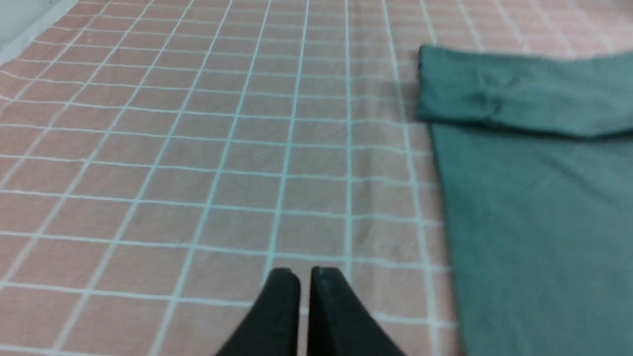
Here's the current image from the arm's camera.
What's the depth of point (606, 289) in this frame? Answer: 312 mm
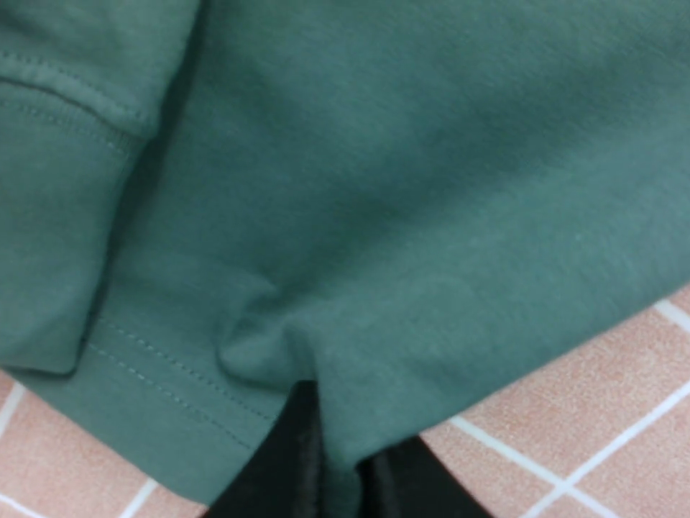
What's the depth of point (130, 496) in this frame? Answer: 161 mm
